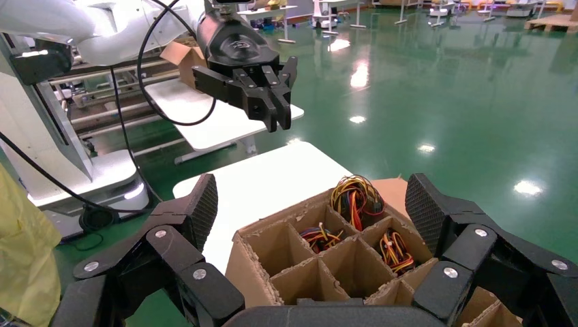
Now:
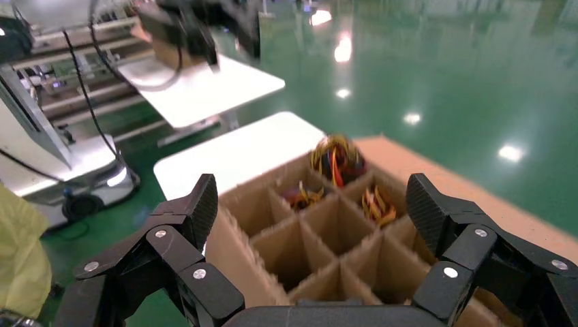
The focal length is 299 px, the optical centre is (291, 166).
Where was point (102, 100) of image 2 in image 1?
[126, 116]
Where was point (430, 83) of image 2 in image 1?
[446, 115]
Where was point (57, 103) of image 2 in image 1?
[85, 117]
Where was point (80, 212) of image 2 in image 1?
[96, 223]
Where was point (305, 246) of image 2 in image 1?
[322, 285]
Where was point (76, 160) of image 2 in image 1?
[97, 172]
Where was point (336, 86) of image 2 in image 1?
[352, 114]
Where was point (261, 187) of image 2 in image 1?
[281, 222]
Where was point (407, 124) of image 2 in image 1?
[422, 155]
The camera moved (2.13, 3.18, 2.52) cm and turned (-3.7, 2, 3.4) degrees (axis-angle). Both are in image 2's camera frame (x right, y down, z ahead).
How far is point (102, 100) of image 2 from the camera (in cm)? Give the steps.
In image 1: (126, 116)
Lens distortion: small
With the camera's turn undone = (126, 116) rotated by (3.7, -2, -3.4) degrees = (107, 105)
Disparity in x = 107 - 102 = 5 px, too small to triangulate
Depth ≈ 212.9 cm
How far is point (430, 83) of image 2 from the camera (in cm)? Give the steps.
In image 1: (446, 115)
Lens distortion: small
With the camera's turn undone = (446, 115) rotated by (3.7, -2, -3.4) degrees = (431, 87)
Disparity in y = 87 - 83 = 4 px, too small to triangulate
Depth ≈ 278.3 cm
